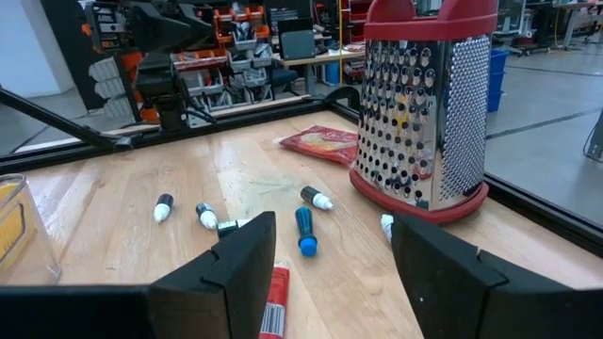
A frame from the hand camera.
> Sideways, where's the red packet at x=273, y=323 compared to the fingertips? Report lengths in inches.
Roughly 1.3 inches left.
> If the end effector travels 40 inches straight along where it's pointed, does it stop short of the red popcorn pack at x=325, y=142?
No
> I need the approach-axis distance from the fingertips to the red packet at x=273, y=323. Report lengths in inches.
It's 3.1 inches.
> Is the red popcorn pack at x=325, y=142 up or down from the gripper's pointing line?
Go down.
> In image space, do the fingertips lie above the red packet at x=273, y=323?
Yes.
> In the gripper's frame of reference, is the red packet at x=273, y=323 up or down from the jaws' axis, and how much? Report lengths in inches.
It's 5.3 inches down in the gripper's frame.
